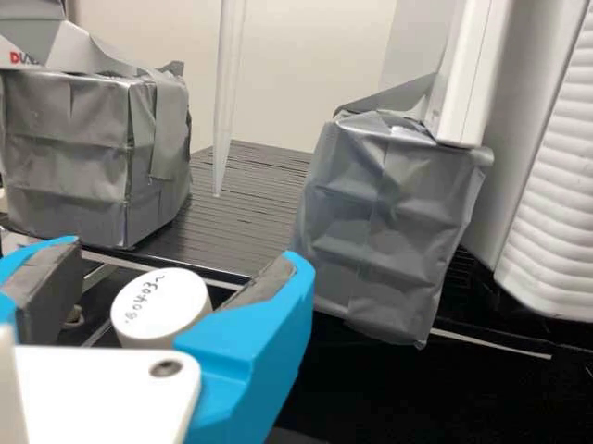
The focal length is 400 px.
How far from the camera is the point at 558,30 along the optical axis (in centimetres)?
19.9

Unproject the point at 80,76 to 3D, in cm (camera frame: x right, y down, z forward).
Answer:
(-13.2, -9.0, 24.9)

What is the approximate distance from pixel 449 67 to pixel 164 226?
0.243 m

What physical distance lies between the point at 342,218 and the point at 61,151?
0.608ft

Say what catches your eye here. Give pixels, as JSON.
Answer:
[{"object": "cap", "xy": [159, 306]}]

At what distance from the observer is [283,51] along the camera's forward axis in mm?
690

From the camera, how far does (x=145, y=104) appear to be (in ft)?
0.875

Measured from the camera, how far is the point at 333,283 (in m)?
0.235

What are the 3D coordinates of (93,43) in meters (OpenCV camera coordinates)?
(-0.147, -0.131, 0.297)

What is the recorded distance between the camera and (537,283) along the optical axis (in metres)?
0.197

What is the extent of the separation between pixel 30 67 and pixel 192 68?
0.511 m

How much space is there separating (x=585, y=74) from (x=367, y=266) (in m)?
0.134

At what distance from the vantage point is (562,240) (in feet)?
0.615

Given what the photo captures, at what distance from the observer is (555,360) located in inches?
10.28

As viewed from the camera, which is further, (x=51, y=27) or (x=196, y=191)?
(x=196, y=191)

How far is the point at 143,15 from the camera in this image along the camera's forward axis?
0.727 meters

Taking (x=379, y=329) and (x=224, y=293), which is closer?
(x=379, y=329)

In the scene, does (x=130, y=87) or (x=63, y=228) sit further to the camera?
(x=63, y=228)
